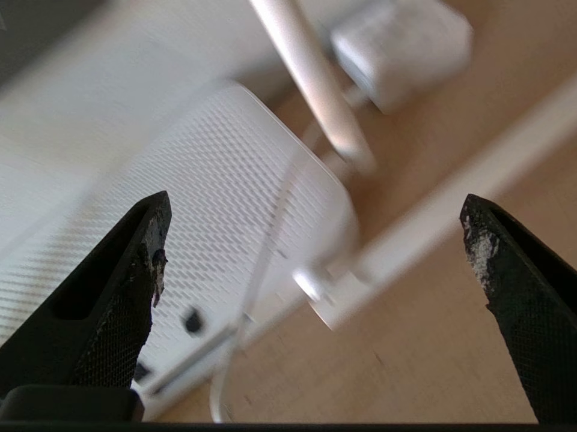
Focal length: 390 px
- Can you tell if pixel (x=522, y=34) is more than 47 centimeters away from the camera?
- no
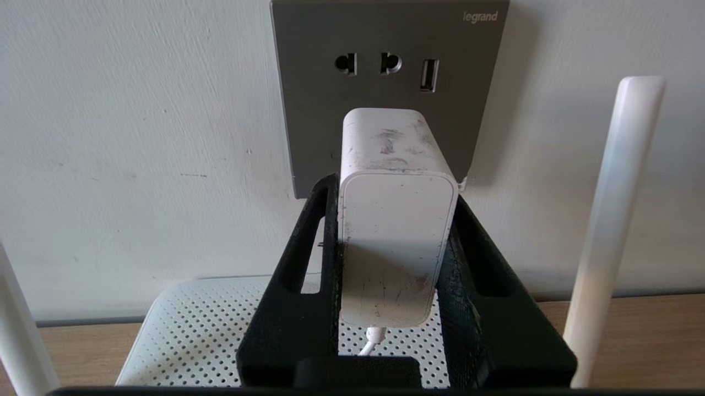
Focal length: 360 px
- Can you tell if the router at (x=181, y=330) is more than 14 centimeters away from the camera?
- yes
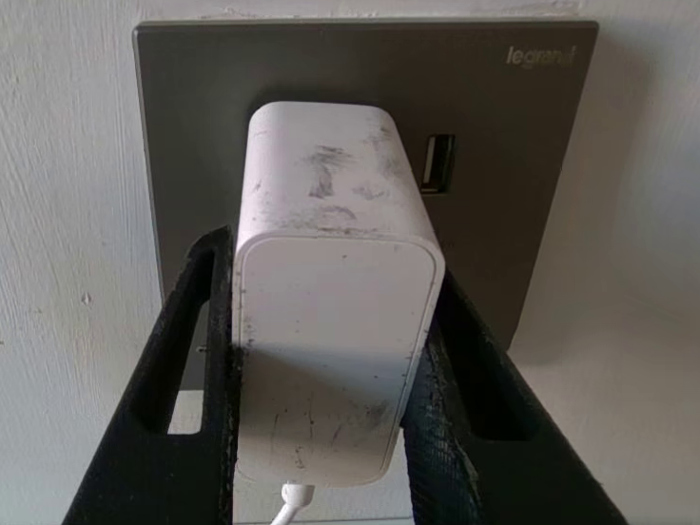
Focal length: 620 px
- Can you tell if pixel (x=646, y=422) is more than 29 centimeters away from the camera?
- no
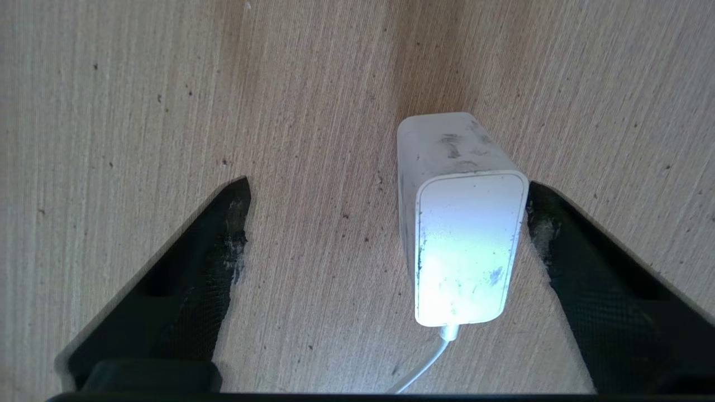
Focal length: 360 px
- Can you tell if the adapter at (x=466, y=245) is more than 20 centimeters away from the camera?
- no
